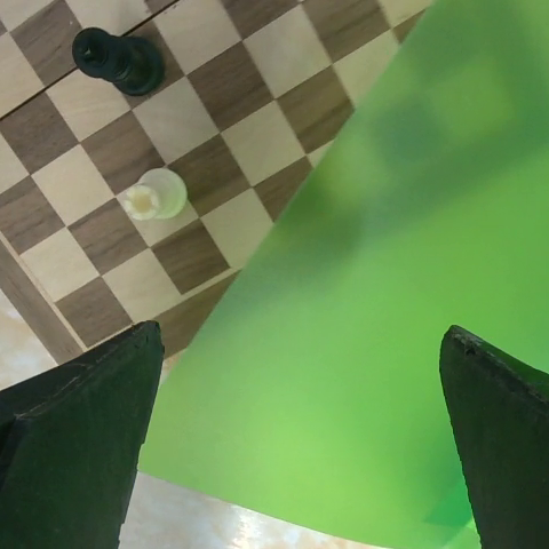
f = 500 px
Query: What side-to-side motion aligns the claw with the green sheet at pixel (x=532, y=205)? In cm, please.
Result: right: 12.2 centimeters
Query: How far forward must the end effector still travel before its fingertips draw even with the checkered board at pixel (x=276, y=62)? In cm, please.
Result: approximately 14.3 centimeters
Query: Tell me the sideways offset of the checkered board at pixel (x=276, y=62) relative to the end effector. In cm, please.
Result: left: 1.0 centimeters
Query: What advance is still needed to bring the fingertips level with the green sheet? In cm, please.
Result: approximately 11.1 centimeters
